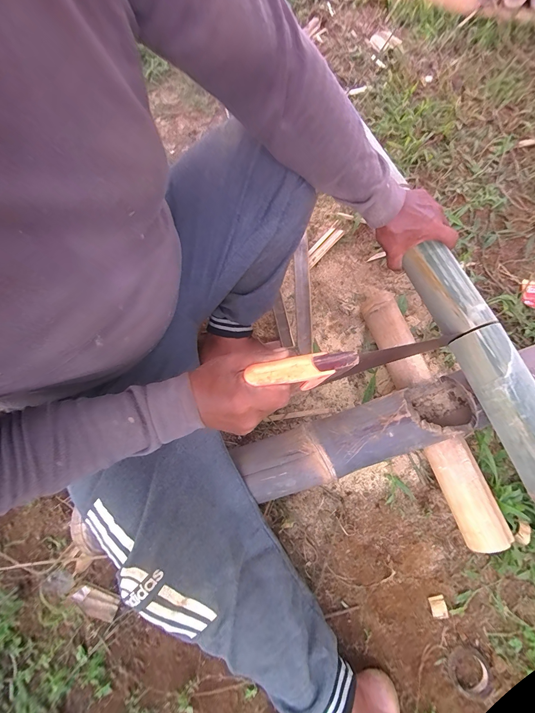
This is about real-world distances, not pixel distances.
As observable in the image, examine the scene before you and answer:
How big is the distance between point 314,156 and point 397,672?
2.570 feet

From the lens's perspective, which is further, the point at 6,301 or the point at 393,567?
the point at 393,567

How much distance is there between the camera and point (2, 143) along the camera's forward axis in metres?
0.158

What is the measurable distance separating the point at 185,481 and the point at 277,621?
0.238m

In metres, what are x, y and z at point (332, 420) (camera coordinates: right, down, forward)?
(0.106, 0.106, 0.469)

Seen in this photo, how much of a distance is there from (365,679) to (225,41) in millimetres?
800

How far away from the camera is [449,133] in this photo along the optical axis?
75.5 cm

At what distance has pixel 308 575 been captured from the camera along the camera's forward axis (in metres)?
0.506

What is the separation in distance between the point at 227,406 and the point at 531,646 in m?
0.639

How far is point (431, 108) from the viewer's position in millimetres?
787

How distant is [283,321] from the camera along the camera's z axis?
641 mm

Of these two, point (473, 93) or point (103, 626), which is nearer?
point (103, 626)

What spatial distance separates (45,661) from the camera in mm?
491

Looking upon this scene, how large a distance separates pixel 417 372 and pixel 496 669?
48.9 cm

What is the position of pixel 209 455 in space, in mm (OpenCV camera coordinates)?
(-84, 145, 421)

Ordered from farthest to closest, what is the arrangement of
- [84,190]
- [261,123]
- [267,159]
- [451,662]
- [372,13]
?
1. [372,13]
2. [451,662]
3. [267,159]
4. [261,123]
5. [84,190]

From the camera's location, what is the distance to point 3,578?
54.7cm

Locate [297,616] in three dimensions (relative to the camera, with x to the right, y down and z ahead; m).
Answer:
(0.044, 0.380, 0.412)

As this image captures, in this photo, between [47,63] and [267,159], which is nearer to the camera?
[47,63]

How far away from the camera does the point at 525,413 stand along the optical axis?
356 mm

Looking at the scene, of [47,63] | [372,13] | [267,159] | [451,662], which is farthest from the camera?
[372,13]

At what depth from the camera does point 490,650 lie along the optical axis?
0.450 m

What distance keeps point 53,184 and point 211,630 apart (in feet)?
1.613
